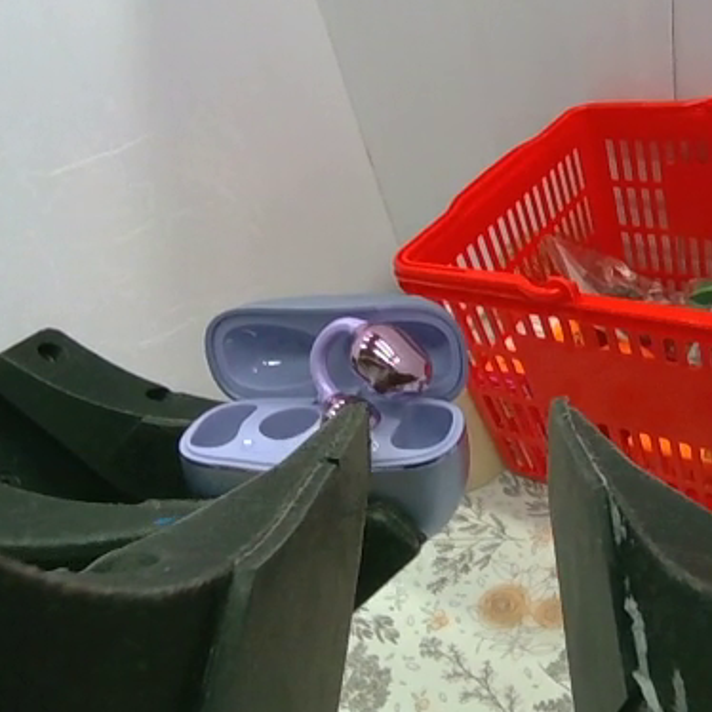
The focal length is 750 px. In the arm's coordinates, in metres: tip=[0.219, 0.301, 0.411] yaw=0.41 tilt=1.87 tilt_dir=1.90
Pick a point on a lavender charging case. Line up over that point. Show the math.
Lavender charging case: at (259, 343)
Spot straight below the gripper: (467, 450)
Offset right in the picture ≈ -0.046 m
Offset up in the picture ≈ 0.031 m
Picture right, in the arm's axes = (cos(yaw), sin(yaw)) = (cos(0.41), sin(0.41)) = (0.917, 0.399)
Picture up, in the arm's axes = (-sin(yaw), cos(yaw)) = (-0.399, 0.917)
Move = offset right × picture right + offset up × picture up = -0.046 × (0.917, 0.399) + 0.031 × (-0.399, 0.917) = (-0.055, 0.010) m
Target = tip + move = (0.219, 0.301) + (-0.055, 0.010) = (0.164, 0.311) m
Length of the move = √((-0.055)² + 0.010²) = 0.056 m
Lined up before the move (within 0.02 m)? 0.056 ≥ 0.02, so no
